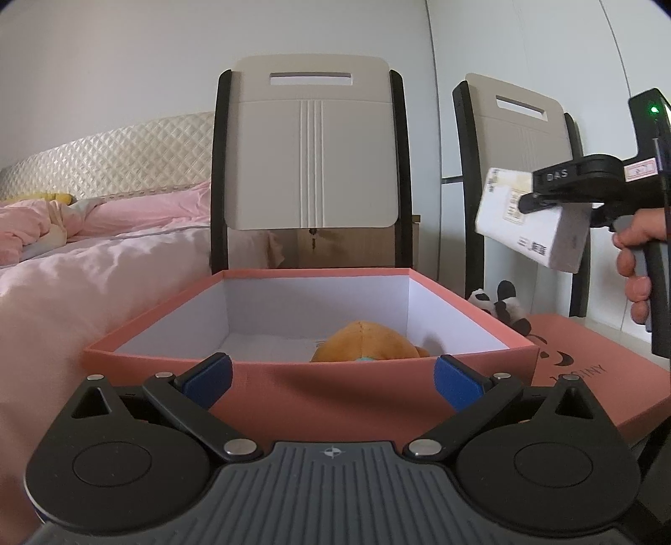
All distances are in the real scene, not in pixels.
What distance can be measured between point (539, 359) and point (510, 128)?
1.516 feet

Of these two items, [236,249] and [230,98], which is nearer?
[230,98]

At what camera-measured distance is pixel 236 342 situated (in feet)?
1.515

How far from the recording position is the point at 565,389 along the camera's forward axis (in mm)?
74

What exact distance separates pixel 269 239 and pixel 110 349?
1041mm

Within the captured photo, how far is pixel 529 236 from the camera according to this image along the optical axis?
254 mm

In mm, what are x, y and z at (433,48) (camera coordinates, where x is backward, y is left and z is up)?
(-1231, -523, 1206)

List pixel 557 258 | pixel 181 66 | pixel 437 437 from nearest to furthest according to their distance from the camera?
pixel 437 437, pixel 557 258, pixel 181 66

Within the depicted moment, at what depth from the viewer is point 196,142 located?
1.142m

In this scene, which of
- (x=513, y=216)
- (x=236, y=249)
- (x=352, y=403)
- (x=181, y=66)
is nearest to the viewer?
(x=352, y=403)

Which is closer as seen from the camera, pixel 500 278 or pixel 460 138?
pixel 460 138

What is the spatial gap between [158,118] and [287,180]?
3.570 ft

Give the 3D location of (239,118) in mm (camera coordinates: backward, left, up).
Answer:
(-478, 162, 286)

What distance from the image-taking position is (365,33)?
1199mm

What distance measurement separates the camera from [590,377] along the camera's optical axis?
0.849 feet

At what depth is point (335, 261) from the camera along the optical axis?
98.6 centimetres

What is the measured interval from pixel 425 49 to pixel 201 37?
1.138 m

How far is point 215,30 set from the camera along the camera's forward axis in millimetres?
1116

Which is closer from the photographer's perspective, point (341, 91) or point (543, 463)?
point (543, 463)

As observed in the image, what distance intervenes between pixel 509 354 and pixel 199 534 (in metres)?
0.185

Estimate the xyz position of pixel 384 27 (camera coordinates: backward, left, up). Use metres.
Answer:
(-1.197, -0.264, 1.296)

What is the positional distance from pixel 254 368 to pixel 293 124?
453 millimetres

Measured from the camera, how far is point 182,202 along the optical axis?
89.8 centimetres
